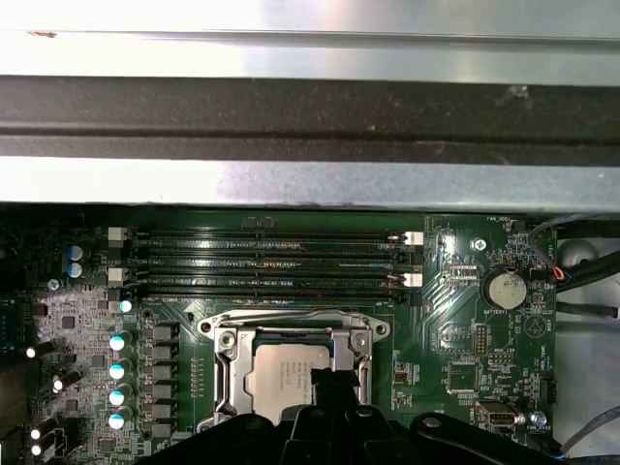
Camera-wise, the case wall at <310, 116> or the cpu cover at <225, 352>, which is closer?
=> The case wall.
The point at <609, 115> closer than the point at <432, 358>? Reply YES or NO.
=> YES.
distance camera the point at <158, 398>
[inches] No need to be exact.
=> 8 in.
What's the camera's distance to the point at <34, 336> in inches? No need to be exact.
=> 8 in.
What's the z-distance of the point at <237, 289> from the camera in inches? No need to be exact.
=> 8 in.
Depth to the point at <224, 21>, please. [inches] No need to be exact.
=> 9 in.
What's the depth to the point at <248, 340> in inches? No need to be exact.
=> 8 in.
